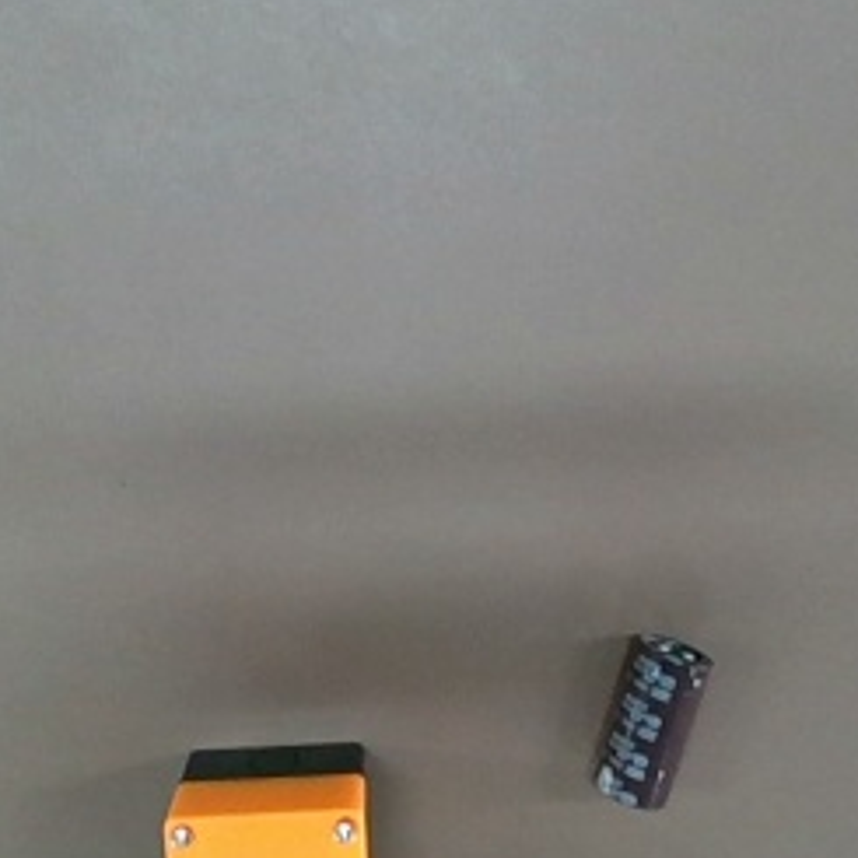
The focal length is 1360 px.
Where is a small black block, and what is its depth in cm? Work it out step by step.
Pixel: (656, 723)
Opposite edges: (620, 803), (674, 640)
Apparent size = √((674 − 620)² + (803 − 640)²) = 172 px
Physical size ≈ 6.9 cm
Distance = focal length × physical size / apparent size = 1360 × 6.9 / 172 = 54.6 cm
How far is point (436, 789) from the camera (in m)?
0.555
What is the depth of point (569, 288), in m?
0.519
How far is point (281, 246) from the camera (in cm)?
51.5
